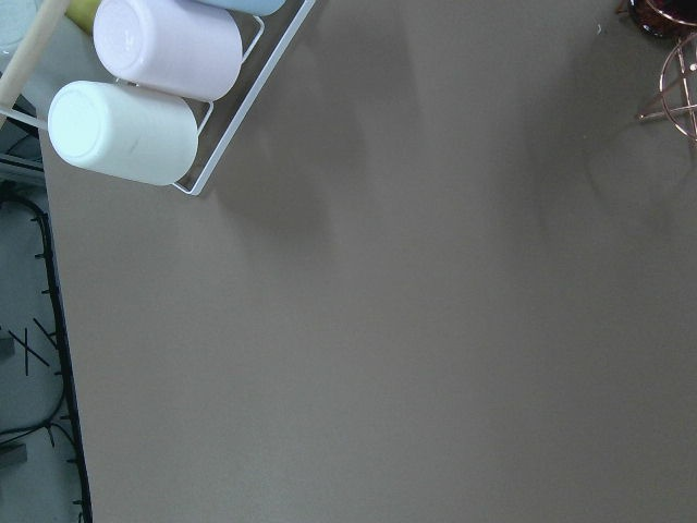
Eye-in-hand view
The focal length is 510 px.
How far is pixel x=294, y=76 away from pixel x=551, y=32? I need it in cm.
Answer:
About 22.9 cm.
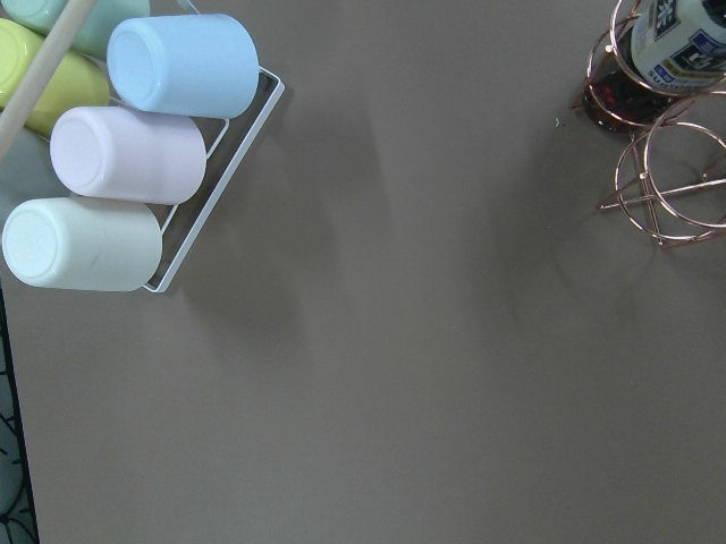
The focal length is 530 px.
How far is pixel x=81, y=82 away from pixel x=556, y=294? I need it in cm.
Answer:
About 41.5 cm.
